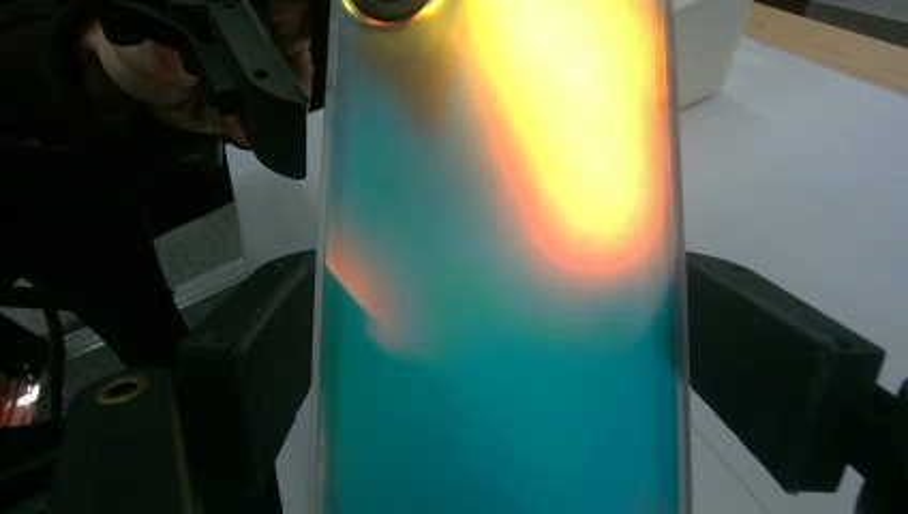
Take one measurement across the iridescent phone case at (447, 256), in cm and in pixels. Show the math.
Real size ~ 6.1 cm
Edge pixels: (322, 256), (679, 256)
Apparent size = 679 - 322 = 357 px
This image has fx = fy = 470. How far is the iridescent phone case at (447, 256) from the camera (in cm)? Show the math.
Depth = focal length * real size / apparent size = 470 * 6.1 / 357 = 8.0 cm
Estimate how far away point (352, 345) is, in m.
0.08
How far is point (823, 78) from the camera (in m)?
0.38
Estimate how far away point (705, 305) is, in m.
0.08
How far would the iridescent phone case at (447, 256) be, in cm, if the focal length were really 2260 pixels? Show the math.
Depth = focal length * real size / apparent size = 2260 * 6.1 / 357 = 38.6 cm
